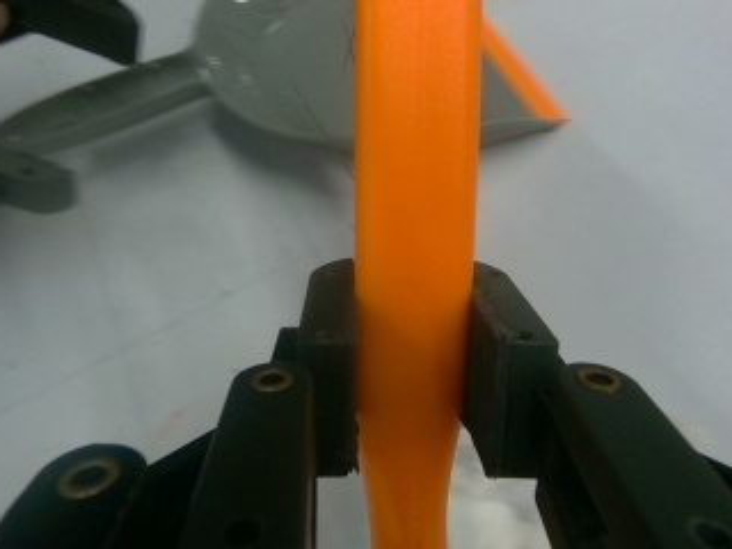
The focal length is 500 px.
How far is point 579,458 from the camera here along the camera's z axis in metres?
0.062

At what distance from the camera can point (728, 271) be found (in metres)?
0.188

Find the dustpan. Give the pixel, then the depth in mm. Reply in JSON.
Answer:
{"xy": [289, 69], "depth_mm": 271}

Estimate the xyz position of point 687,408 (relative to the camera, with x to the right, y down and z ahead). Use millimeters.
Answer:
(108, 45, 167)

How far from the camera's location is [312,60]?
0.271m

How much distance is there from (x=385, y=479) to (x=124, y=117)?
21.5cm

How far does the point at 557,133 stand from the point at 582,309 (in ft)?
0.284

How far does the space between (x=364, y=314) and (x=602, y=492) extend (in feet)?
0.156

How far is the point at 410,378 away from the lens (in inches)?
3.60

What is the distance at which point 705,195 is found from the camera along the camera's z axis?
204 mm

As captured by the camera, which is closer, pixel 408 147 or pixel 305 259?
pixel 408 147

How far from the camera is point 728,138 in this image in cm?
21.4

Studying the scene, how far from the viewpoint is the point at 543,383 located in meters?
0.076

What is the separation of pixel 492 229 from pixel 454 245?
0.425 ft

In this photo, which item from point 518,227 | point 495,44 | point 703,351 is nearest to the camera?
point 703,351

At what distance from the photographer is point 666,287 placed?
0.620 feet

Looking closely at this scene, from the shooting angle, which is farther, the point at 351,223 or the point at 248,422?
the point at 351,223

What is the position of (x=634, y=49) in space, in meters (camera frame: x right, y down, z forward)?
(0.132, -0.111, 0.244)
